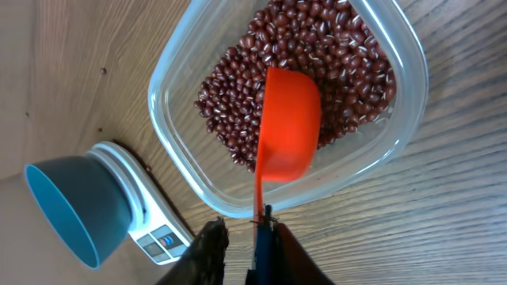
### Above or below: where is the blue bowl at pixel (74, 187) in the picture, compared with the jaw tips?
Above

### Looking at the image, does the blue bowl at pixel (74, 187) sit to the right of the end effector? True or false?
False

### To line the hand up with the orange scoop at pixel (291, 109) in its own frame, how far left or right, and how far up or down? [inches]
right: 0.7 and up: 1.3

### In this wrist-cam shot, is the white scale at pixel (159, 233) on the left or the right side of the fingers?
left

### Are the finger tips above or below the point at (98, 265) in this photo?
Above

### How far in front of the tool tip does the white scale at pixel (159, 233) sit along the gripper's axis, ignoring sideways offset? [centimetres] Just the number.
21.9

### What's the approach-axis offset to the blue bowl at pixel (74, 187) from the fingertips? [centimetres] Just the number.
17.8

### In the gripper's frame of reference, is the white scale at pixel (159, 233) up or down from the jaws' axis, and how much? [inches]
down: 8.4

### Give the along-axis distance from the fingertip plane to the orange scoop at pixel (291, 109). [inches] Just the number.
1.8

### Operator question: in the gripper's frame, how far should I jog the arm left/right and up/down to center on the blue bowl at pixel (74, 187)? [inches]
left: 8.2 and down: 4.1

